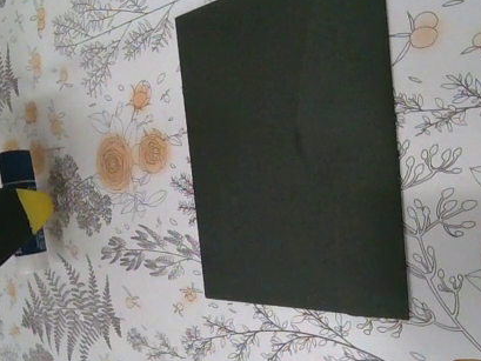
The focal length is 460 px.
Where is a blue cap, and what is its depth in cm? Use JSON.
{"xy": [15, 165], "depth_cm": 35.8}
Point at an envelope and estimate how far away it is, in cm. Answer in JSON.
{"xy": [285, 64], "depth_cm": 23.7}
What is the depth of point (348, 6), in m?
0.213
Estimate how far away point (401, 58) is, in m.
0.203
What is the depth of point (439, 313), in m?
0.206
